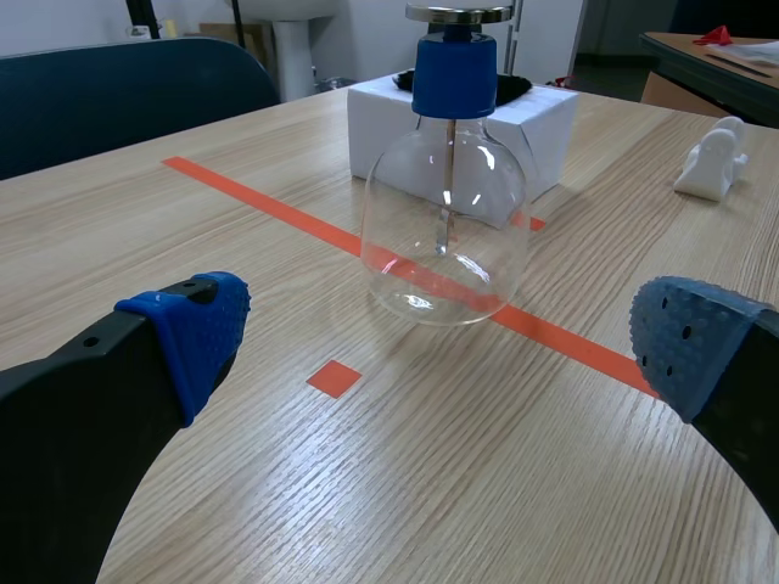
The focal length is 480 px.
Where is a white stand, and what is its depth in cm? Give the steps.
Pixel: (293, 48)
Endpoints: (277, 62), (310, 59)
Size in pixels = √((310 - 277)² + (62 - 59)²) = 33 px
Real size ≈ 15.0 cm
Depth = focal length × real size / size in pixels = 480 × 15.0 / 33 = 218.2 cm
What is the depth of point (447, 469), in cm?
19.8
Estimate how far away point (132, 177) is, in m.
0.424
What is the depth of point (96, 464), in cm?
6.9
